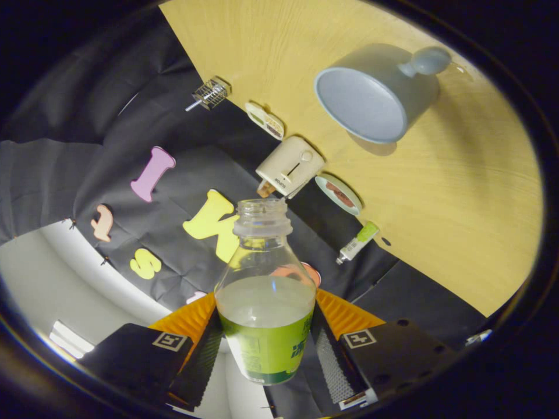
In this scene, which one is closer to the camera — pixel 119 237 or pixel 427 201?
pixel 427 201

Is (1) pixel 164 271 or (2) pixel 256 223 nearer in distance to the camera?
(2) pixel 256 223

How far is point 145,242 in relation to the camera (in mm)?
857

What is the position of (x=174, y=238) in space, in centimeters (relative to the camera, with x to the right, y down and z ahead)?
(-54.6, 17.5, 85.9)

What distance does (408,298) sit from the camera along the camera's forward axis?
0.67 metres

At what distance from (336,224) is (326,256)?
0.20 meters

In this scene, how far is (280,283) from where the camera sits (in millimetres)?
94

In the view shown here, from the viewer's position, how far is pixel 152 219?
816 millimetres

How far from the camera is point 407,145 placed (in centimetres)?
21.8

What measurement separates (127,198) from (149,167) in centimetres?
25.5

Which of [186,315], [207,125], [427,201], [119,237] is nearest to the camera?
[186,315]

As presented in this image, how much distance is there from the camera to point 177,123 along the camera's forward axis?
66.6cm

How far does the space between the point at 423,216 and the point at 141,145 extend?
1134mm

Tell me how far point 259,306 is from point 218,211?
0.78 meters

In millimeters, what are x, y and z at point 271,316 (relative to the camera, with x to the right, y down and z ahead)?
(-4, 65, 84)

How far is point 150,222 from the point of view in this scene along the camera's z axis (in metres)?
0.82

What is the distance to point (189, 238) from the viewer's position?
33.88 inches
